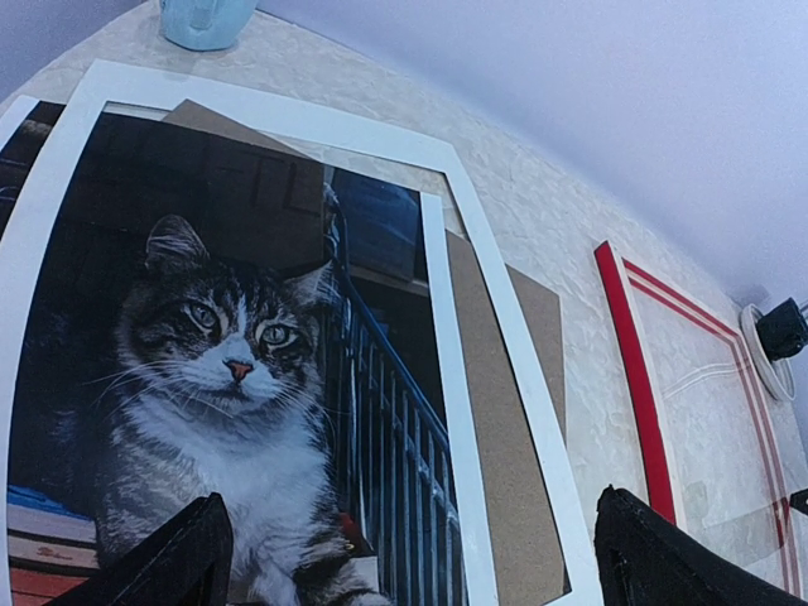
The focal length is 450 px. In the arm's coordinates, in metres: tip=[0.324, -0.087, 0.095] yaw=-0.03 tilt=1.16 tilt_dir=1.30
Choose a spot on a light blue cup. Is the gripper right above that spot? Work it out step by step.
Light blue cup: pixel (195, 24)
Where the gripper would land: (304, 548)
Gap right in the picture ≈ -0.144 m
Gap up in the picture ≈ 0.304 m
Picture right, in the arm's axes = (cos(yaw), sin(yaw)) = (cos(-0.03), sin(-0.03)) = (1.000, -0.030)
Picture up, in the arm's axes = (-sin(yaw), cos(yaw)) = (0.030, 1.000)
Move = gap right * picture right + gap up * picture up = -0.144 * (1.000, -0.030) + 0.304 * (0.030, 1.000) = (-0.135, 0.308) m
Goal = tip + move = (0.324, -0.087) + (-0.135, 0.308) = (0.189, 0.221) m
Distance to move = sqrt((-0.135)^2 + 0.308^2) = 0.336 m
Lined up (within 0.02 m)? 0.336 >= 0.02, so no
